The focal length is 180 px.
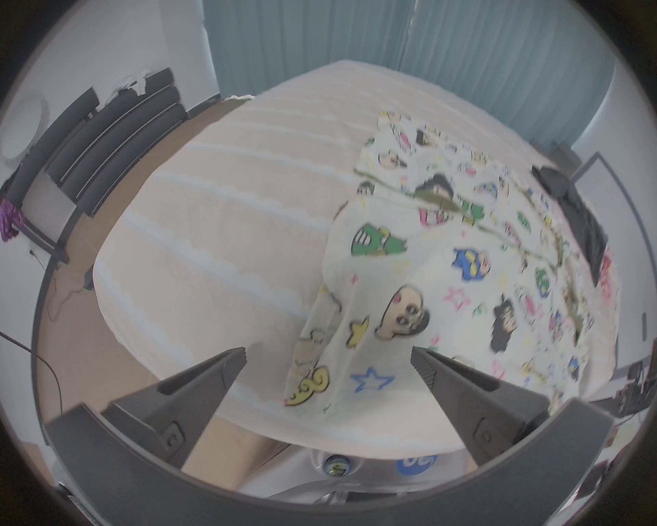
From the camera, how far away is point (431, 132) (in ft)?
0.91

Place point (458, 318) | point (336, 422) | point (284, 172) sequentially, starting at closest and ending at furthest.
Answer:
point (336, 422), point (458, 318), point (284, 172)

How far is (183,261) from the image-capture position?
141 mm

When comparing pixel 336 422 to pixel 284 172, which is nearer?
pixel 336 422

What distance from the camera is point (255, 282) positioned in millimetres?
138

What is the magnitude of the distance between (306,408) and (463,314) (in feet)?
0.52

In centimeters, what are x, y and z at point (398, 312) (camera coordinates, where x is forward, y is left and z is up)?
(13.4, -5.7, -4.0)

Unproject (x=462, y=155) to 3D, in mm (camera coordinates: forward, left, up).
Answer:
(259, -262, 209)

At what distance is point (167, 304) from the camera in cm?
12.4

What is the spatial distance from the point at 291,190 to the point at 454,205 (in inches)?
7.24

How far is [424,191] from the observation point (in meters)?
0.17

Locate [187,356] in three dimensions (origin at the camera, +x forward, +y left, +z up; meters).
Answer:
(0.109, 0.114, -0.076)

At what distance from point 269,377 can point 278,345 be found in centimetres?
2.6

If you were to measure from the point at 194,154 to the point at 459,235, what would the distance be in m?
0.39

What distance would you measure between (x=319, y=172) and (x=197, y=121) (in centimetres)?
192.8

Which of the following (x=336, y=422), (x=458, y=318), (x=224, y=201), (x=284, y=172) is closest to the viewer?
(x=336, y=422)

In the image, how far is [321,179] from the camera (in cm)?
19.1

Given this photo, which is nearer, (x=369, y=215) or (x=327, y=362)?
(x=327, y=362)

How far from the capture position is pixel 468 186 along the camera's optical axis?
212mm

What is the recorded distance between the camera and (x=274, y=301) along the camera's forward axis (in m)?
0.13

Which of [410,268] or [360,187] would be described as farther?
[360,187]

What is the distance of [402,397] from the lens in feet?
0.37

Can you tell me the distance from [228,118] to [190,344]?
15.78 inches
